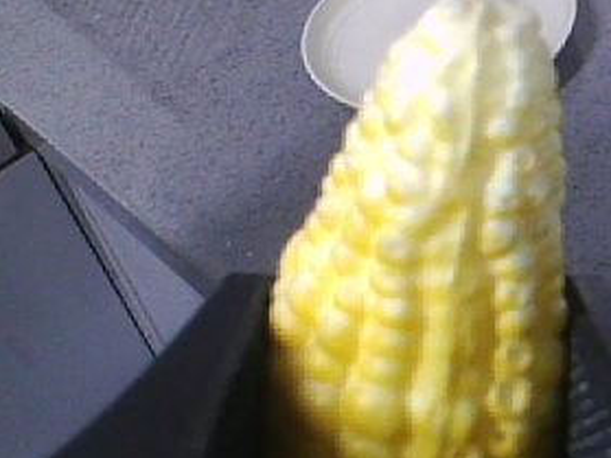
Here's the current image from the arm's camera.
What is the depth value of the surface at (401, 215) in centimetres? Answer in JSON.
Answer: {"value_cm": 9.8}
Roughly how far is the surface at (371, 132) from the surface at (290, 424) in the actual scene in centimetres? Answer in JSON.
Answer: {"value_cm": 3.0}
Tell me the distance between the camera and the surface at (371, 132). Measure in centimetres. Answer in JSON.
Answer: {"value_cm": 10.4}
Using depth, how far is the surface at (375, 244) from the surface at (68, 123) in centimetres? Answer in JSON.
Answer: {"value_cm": 75.5}
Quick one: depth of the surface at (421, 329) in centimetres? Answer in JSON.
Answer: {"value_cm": 9.9}
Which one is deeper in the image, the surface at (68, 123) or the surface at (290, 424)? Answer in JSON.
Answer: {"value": "surface at (68, 123)"}
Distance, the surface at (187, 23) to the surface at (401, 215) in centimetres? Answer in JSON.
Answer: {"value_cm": 79.6}
